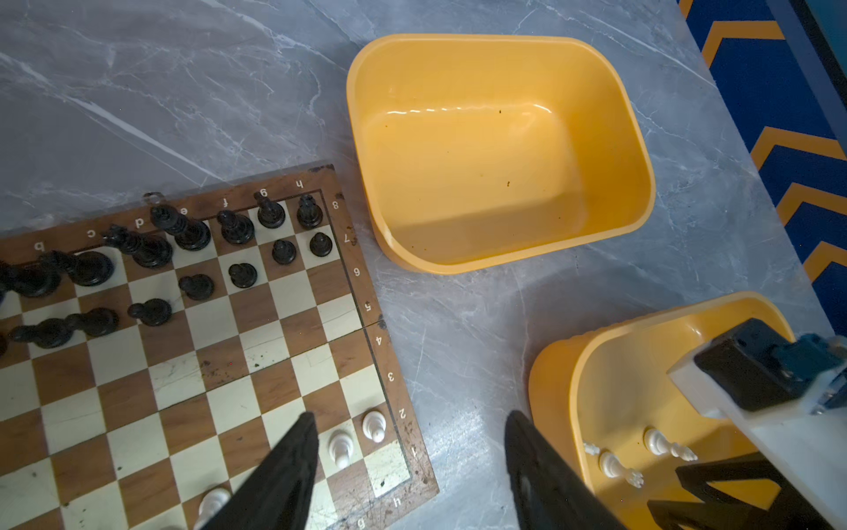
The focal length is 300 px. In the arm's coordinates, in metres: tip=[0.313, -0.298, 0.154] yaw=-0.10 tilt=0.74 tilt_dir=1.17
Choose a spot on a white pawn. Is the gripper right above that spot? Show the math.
White pawn: at (657, 442)
Where the gripper would land: (363, 379)
Error right in the image ≈ 0.262 m
Error up in the image ≈ -0.061 m
Image right, in the arm's axes = (cos(yaw), sin(yaw)) = (cos(-0.10), sin(-0.10)) = (0.995, -0.100)
Image up, in the arm's axes = (-sin(yaw), cos(yaw)) = (0.100, 0.995)
Move = error right × image right + error up × image up = 0.262 × (0.995, -0.100) + (-0.061) × (0.100, 0.995) = (0.255, -0.087) m
Target = tip + move = (0.313, -0.298) + (0.255, -0.087) = (0.568, -0.385) m
Distance to move = √(0.255² + (-0.087)²) = 0.269 m
Lined up (within 0.02 m)? 0.269 ≥ 0.02, so no
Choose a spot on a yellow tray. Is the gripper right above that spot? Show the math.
Yellow tray: at (504, 160)
Where the gripper would land: (363, 379)
Error right in the image ≈ 0.130 m
Error up in the image ≈ 0.182 m
Image right, in the arm's axes = (cos(yaw), sin(yaw)) = (cos(-0.10), sin(-0.10)) = (0.995, -0.100)
Image up, in the arm's axes = (-sin(yaw), cos(yaw)) = (0.100, 0.995)
Move = error right × image right + error up × image up = 0.130 × (0.995, -0.100) + 0.182 × (0.100, 0.995) = (0.148, 0.168) m
Target = tip + move = (0.313, -0.298) + (0.148, 0.168) = (0.461, -0.130) m
Distance to move = √(0.148² + 0.168²) = 0.224 m
Lined up (within 0.02 m)? 0.224 ≥ 0.02, so no
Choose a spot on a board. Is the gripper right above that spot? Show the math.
Board: at (142, 416)
Where the gripper would land: (363, 379)
Error right in the image ≈ -0.129 m
Error up in the image ≈ -0.015 m
Image right, in the arm's axes = (cos(yaw), sin(yaw)) = (cos(-0.10), sin(-0.10)) = (0.995, -0.100)
Image up, in the arm's axes = (-sin(yaw), cos(yaw)) = (0.100, 0.995)
Move = error right × image right + error up × image up = -0.129 × (0.995, -0.100) + (-0.015) × (0.100, 0.995) = (-0.130, -0.002) m
Target = tip + move = (0.313, -0.298) + (-0.130, -0.002) = (0.183, -0.300) m
Distance to move = √((-0.130)² + (-0.002)²) = 0.130 m
Lined up (within 0.02 m)? 0.130 ≥ 0.02, so no
